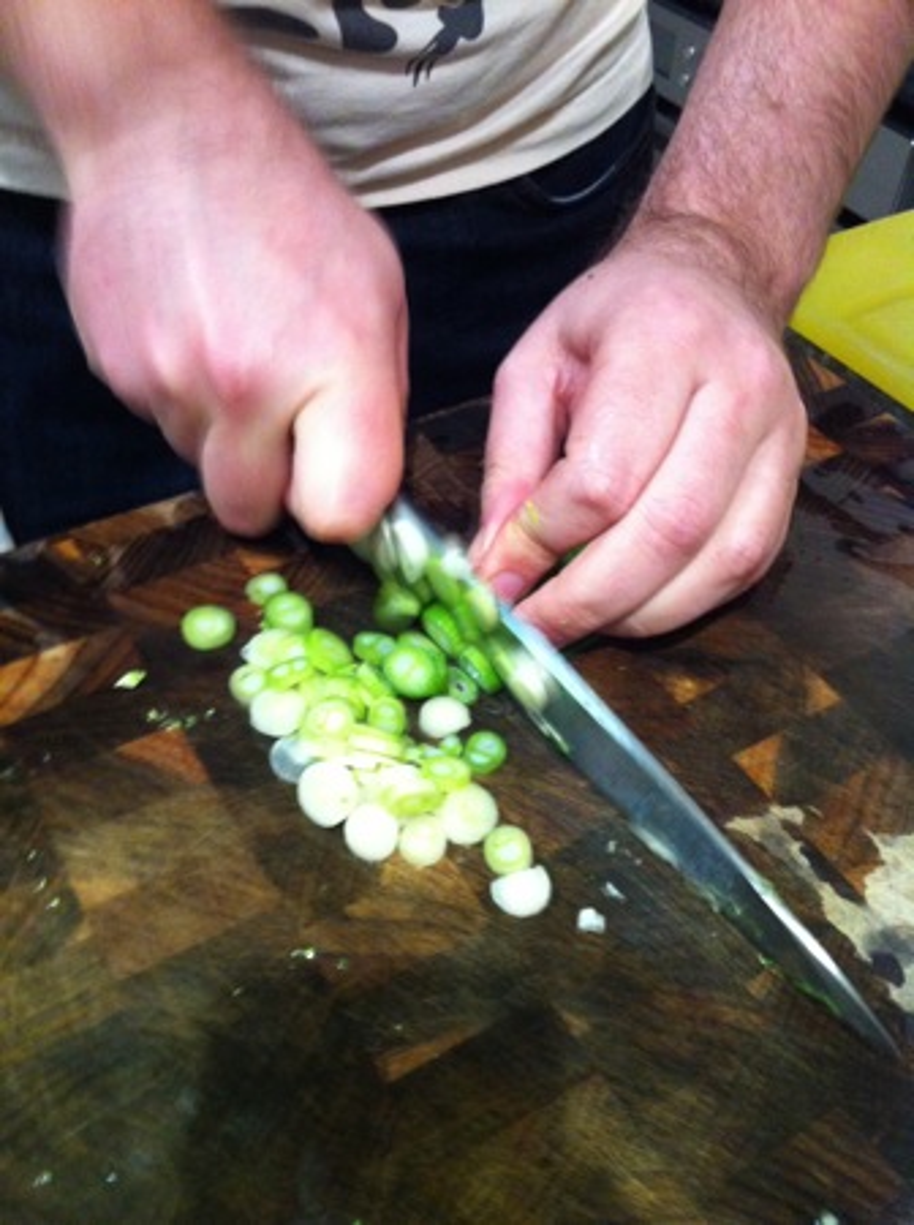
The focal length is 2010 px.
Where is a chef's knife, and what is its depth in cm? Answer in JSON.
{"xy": [632, 777], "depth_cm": 60.4}
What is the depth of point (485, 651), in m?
0.64
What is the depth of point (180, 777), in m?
0.62
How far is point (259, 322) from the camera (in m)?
0.55
